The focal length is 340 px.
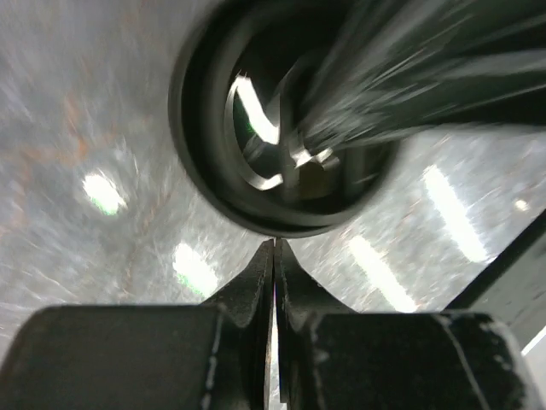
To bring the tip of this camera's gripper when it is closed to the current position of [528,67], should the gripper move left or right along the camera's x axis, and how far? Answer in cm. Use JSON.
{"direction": "right", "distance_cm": 5.0}

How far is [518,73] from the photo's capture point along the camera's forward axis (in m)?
0.065

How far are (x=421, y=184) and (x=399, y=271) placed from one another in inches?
2.88

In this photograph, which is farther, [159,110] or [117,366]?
[159,110]

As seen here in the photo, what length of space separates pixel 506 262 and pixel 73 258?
0.369 meters

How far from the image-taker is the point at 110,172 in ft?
0.596

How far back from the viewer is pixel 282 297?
0.086 m

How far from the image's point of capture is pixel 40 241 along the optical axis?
0.587ft

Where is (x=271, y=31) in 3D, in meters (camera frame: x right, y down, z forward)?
(-0.002, -0.052, 0.098)

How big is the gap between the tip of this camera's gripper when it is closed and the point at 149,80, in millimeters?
111

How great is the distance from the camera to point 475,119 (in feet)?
0.257

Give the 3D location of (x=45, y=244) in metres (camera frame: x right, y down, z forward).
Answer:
(-0.127, 0.021, 0.180)

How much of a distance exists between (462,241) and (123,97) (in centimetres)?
28.6

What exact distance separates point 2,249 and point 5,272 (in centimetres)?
1.3

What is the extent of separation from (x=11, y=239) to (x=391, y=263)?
0.253m

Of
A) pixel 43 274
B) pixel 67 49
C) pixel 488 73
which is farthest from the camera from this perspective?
pixel 43 274

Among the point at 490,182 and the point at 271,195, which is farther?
the point at 490,182

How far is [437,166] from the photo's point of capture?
0.259m

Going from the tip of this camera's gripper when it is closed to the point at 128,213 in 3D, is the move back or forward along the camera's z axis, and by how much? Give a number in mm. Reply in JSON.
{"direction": "forward", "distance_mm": 41}

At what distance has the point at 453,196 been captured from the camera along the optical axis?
274 mm

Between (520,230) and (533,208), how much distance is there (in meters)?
0.023

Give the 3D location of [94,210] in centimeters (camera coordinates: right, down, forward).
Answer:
(-10.2, 0.2, 18.4)

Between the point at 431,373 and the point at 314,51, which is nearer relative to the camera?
the point at 431,373

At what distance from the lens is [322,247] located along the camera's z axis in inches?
9.56

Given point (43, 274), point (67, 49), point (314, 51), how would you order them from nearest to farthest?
1. point (314, 51)
2. point (67, 49)
3. point (43, 274)

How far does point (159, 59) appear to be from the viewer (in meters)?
0.174

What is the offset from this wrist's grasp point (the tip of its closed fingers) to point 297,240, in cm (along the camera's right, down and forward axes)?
(1.5, 0.5, 8.5)
